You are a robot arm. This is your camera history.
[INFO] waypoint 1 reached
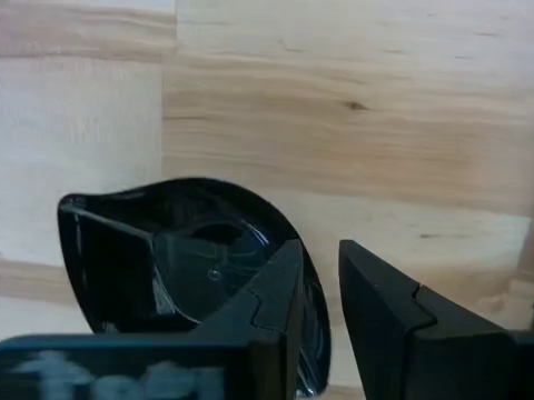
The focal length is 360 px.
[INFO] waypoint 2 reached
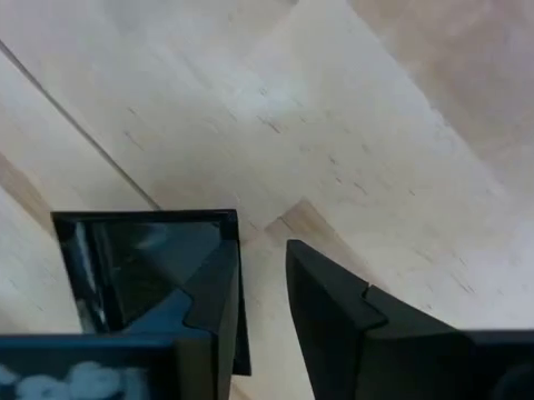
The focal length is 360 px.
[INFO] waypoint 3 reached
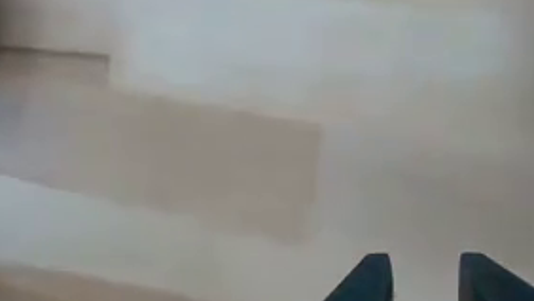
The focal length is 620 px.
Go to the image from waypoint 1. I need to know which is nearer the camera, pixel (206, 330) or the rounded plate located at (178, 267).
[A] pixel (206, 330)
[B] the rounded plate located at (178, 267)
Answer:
[A] pixel (206, 330)
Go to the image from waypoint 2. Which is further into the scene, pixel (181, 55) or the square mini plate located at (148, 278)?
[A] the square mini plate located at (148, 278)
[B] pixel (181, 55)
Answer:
[A] the square mini plate located at (148, 278)
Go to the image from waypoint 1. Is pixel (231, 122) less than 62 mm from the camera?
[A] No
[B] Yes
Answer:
[A] No
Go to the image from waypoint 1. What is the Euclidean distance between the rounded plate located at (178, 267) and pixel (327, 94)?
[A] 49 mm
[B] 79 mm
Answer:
[B] 79 mm
